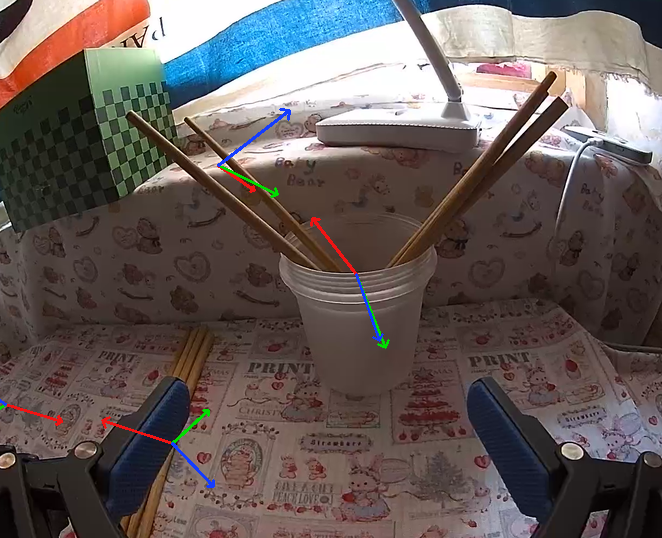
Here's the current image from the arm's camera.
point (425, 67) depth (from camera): 12 inches
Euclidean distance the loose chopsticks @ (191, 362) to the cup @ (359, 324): 6 inches
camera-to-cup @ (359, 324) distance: 7 inches
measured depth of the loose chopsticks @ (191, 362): 10 inches
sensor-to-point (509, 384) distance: 8 inches
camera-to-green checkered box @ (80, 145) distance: 8 inches
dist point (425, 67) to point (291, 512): 16 inches
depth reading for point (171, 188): 10 inches
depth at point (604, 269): 10 inches
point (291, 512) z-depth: 6 inches
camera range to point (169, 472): 7 inches
